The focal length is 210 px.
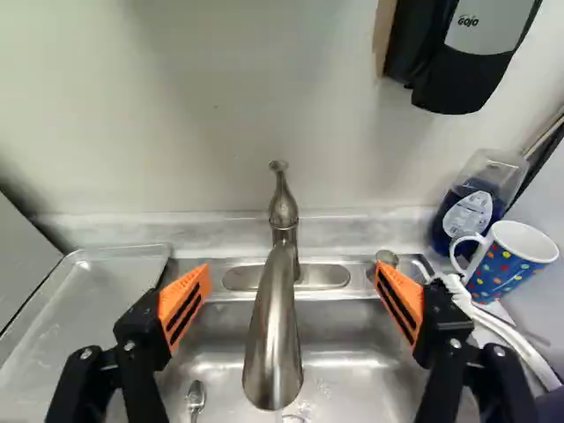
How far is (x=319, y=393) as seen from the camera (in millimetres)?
457

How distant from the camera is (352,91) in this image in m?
0.31

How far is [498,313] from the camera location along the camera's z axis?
37.4 cm

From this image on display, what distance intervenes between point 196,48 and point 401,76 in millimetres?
269

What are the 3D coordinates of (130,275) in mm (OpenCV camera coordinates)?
(-333, 115, 434)

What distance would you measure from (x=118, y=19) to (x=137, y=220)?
1.101 ft

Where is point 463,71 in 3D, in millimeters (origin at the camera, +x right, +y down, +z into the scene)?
(182, -156, 215)

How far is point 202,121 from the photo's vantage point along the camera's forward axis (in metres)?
0.33

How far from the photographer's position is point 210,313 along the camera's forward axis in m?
0.42

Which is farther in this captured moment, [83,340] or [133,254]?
[133,254]

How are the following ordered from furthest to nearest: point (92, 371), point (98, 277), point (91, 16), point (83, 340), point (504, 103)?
point (98, 277)
point (83, 340)
point (504, 103)
point (91, 16)
point (92, 371)

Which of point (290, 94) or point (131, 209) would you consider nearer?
point (290, 94)

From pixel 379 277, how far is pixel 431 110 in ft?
0.69

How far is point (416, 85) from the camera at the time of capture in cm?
24.4

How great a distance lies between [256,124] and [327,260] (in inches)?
12.12

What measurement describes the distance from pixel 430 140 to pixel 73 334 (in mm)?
708

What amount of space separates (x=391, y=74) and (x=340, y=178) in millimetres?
178

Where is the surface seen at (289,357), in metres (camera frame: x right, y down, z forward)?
(-0.001, 0.110, 0.168)

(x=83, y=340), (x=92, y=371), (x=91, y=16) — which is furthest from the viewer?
(x=83, y=340)

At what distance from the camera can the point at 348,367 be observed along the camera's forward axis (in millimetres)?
483

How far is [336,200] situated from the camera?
1.461ft

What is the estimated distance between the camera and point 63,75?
0.28 metres
